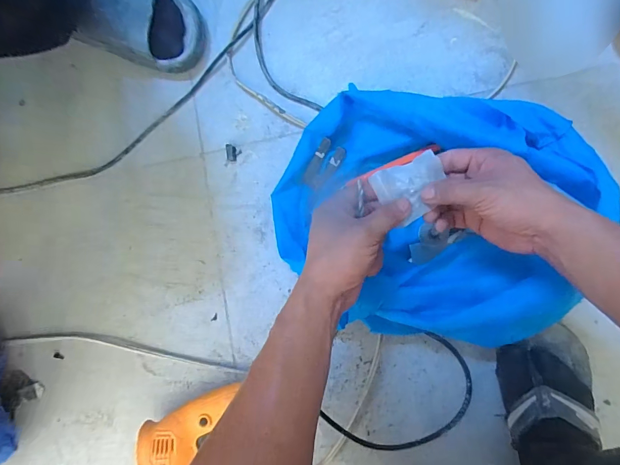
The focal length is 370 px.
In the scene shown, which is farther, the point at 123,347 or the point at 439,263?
the point at 123,347

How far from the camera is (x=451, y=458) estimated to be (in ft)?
1.553

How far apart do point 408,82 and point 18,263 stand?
0.658 m

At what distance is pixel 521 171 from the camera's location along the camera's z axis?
29.5 cm

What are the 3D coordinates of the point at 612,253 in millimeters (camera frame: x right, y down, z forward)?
(229, 16, 258)

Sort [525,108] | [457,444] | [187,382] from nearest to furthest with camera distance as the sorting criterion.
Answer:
[525,108], [457,444], [187,382]

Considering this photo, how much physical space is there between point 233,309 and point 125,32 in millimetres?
419

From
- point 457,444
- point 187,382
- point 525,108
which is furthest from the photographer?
point 187,382

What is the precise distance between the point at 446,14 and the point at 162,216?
1.647 feet

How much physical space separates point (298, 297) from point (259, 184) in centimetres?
27.5

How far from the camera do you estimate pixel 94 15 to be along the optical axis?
0.537 m

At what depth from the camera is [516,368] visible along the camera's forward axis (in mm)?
428

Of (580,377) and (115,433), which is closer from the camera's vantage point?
(580,377)

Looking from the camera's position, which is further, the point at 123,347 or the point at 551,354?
the point at 123,347

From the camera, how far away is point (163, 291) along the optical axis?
57.3 centimetres

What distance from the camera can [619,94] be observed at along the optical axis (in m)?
0.431

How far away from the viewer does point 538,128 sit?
39.3cm

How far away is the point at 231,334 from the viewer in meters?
0.554

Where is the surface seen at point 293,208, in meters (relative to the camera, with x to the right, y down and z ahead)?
(-0.021, -0.031, 0.490)

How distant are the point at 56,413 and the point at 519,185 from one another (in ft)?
2.362

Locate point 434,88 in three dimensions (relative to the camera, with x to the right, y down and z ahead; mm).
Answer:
(172, -198, 489)

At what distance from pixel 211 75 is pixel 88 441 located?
23.03 inches

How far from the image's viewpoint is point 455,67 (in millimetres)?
485
